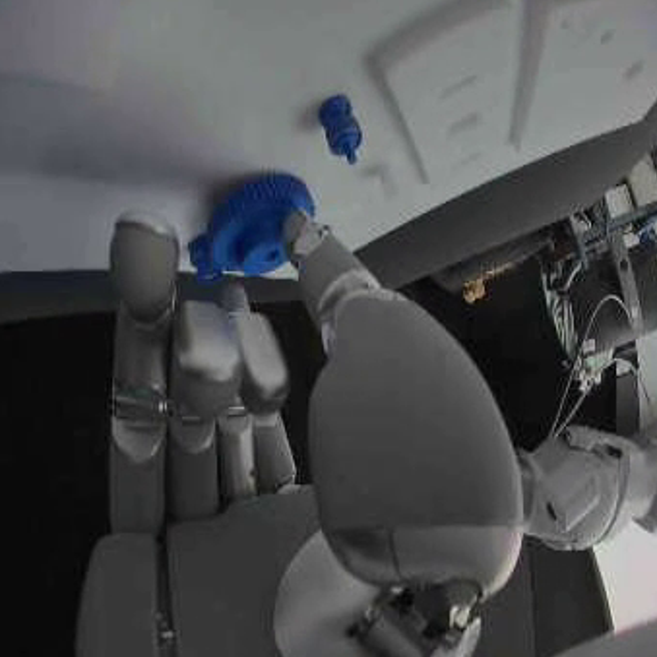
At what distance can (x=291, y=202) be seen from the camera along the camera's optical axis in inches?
4.76

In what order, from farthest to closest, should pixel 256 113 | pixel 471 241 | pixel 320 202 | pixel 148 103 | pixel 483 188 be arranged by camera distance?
pixel 471 241 > pixel 483 188 > pixel 320 202 > pixel 256 113 > pixel 148 103

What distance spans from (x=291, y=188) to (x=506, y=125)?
12.8 cm

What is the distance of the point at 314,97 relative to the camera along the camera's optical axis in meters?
0.082

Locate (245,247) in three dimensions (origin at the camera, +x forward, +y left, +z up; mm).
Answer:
(125, 42, 33)

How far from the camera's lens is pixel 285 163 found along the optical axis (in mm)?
112

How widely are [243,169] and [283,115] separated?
1.17 inches

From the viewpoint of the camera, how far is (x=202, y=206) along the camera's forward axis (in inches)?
4.55

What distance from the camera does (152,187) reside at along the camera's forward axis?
0.288ft

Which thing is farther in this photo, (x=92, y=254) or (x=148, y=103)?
(x=92, y=254)

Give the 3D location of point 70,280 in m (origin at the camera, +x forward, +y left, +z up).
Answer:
(0.116, 0.166, 0.027)

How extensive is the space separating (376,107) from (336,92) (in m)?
0.022

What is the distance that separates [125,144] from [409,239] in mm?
289

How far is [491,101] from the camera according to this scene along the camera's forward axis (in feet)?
0.311

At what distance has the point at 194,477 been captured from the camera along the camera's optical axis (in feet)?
0.249

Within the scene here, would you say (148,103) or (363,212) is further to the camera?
(363,212)

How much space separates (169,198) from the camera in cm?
9.9

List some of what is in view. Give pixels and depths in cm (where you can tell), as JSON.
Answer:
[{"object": "board", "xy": [134, 31]}, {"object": "gear", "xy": [245, 227], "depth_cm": 12.1}, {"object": "small blue peg", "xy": [342, 125], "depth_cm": 8.5}]
